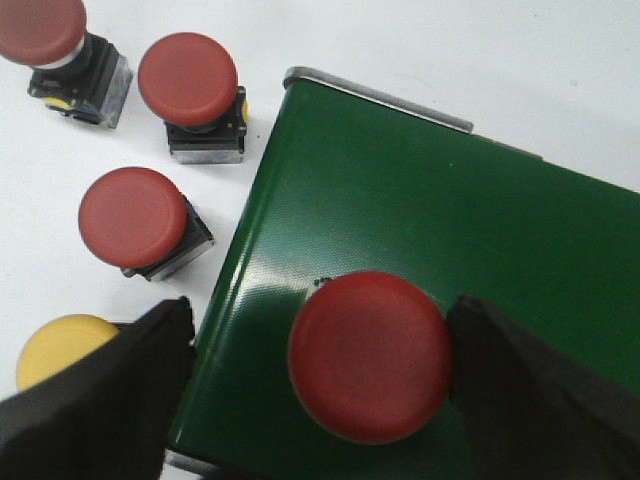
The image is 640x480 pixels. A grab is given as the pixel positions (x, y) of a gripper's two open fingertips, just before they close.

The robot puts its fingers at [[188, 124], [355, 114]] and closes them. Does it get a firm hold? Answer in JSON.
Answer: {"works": false, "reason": "finger_hits_object"}

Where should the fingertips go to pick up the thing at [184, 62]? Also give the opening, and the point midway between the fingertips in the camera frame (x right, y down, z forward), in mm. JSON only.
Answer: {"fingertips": [[131, 128], [262, 87]], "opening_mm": 61, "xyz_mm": [-55, -50, 221]}

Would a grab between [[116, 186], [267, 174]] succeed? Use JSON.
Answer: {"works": false, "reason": "finger_hits_object"}

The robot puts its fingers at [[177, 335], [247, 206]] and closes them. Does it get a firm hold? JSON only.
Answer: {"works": false, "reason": "slips"}

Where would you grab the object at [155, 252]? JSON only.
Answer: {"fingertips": [[105, 289], [192, 170]]}

